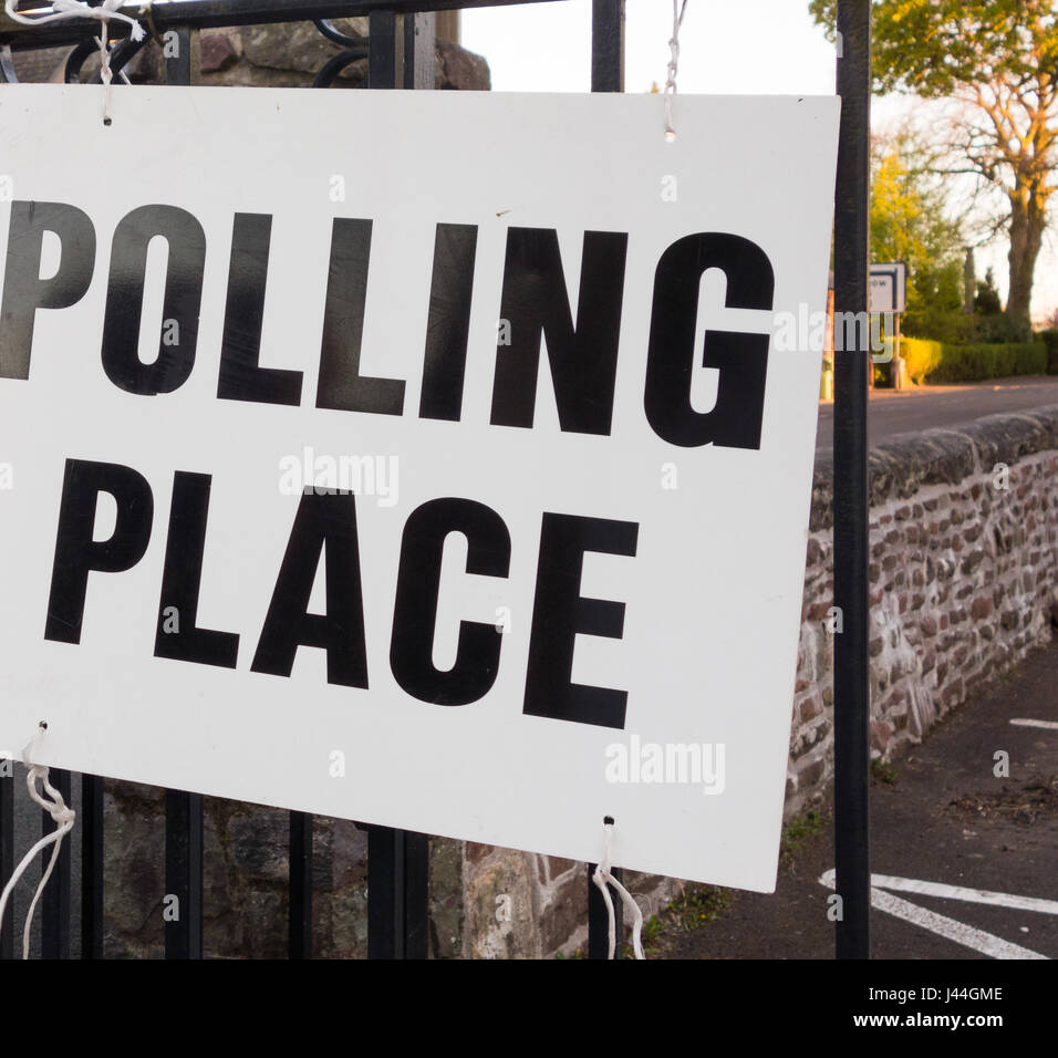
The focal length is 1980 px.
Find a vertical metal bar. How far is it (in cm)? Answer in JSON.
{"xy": [382, 839], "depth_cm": 140.8}
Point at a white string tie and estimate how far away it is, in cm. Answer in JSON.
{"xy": [52, 839], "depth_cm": 141.9}
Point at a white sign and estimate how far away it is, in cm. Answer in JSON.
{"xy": [391, 459], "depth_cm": 134.7}
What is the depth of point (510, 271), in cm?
132.6
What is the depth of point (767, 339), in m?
1.27
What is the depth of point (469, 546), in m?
1.33
